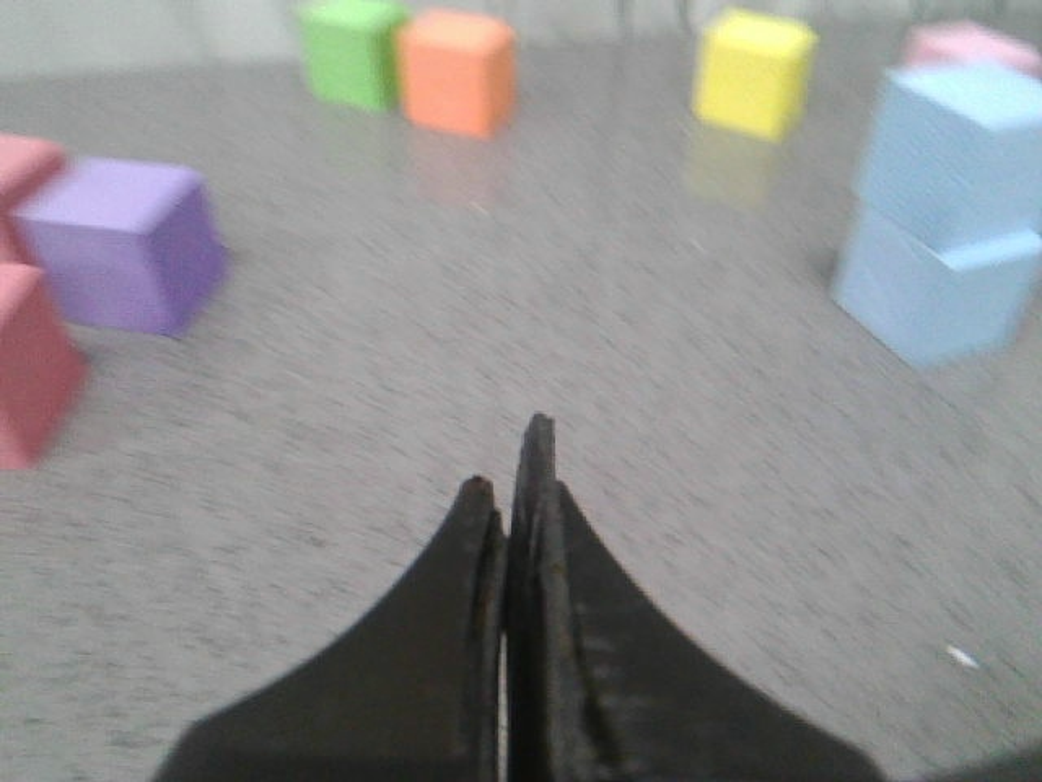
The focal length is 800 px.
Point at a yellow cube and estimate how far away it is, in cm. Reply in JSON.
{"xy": [754, 69], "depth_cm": 57.2}
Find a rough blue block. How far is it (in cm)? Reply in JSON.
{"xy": [953, 158], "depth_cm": 34.1}
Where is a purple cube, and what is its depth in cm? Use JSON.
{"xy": [121, 235], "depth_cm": 36.3}
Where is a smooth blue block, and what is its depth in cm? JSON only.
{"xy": [935, 305], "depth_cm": 37.1}
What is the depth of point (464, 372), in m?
0.385
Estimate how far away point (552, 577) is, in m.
0.089
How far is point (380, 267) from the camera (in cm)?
45.2
